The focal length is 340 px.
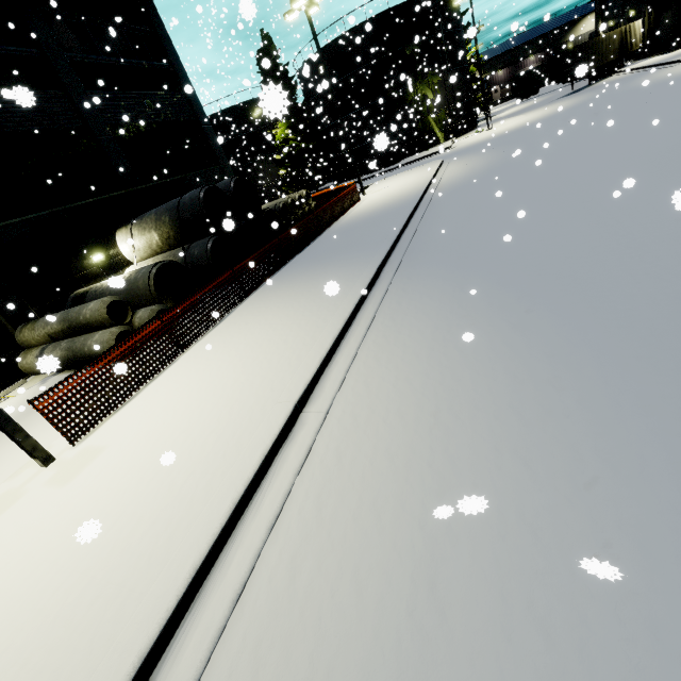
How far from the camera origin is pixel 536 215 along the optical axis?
8508 mm

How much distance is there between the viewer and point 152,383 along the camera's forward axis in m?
7.37

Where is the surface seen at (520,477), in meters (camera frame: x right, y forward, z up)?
(1.60, 3.02, -1.21)

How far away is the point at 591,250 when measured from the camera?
6031 millimetres

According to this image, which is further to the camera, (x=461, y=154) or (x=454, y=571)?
(x=461, y=154)

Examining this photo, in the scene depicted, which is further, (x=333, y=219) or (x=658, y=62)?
(x=658, y=62)

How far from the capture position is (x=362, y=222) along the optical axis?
1442 cm

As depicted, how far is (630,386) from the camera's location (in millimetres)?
3395

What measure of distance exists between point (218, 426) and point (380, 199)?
53.5 ft

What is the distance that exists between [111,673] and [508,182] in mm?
15093

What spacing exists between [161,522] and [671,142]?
14.9 metres

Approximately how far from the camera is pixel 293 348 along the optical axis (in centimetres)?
633

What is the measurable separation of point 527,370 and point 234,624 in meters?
3.92

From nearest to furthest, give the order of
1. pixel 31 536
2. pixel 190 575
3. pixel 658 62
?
pixel 190 575
pixel 31 536
pixel 658 62

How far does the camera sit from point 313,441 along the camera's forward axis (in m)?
4.33

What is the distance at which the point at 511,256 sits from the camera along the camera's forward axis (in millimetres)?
6973

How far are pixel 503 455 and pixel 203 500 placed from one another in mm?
3215

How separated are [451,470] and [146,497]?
3649 mm

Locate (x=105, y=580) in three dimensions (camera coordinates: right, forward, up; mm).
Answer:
(-2308, 3350, -2360)

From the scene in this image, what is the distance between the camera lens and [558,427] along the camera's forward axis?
3.31 meters

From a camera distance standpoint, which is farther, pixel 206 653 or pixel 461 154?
pixel 461 154

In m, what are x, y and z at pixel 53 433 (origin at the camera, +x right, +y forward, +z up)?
(-6.22, 7.39, -2.02)

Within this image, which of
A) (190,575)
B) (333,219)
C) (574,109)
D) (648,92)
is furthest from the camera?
(574,109)
